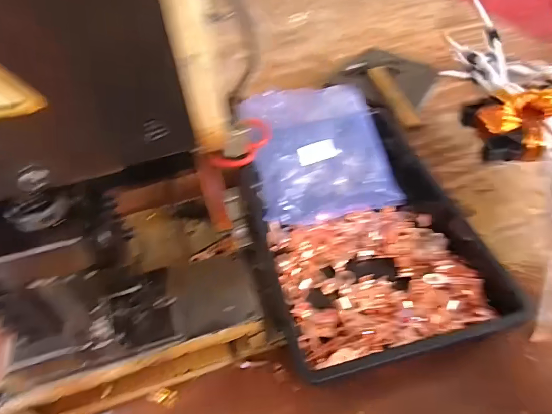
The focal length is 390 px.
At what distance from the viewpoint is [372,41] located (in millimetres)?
882

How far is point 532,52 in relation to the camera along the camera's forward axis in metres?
0.828

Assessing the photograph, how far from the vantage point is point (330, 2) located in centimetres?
106.1

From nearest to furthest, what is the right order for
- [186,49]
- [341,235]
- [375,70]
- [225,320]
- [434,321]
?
[186,49]
[225,320]
[434,321]
[341,235]
[375,70]

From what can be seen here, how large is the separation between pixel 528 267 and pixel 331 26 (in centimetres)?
66.0

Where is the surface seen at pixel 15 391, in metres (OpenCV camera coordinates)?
(-0.227, 0.160, 0.348)

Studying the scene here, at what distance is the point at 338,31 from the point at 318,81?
165mm

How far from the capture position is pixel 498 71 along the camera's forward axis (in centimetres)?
58.7

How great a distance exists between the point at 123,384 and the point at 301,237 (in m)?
0.268

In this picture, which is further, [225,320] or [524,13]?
[524,13]

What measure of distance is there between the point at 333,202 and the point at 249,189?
122 mm

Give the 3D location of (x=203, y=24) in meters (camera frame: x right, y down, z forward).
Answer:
(-0.035, -0.087, 0.189)

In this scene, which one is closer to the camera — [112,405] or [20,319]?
[20,319]

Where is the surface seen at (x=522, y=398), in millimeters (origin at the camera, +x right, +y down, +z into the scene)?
(251, 194, 396)

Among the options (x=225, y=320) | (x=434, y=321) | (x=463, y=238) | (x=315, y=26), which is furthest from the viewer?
(x=315, y=26)

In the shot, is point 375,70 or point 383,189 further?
point 375,70

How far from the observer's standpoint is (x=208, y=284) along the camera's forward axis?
40.4 centimetres

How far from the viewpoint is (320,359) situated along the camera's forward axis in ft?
1.339

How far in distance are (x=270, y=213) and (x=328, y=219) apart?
0.081 m

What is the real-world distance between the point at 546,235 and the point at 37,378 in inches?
23.71

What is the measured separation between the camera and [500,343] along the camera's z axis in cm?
43.4

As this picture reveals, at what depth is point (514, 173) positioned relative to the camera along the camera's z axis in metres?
0.602

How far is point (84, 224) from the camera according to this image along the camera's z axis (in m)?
0.269
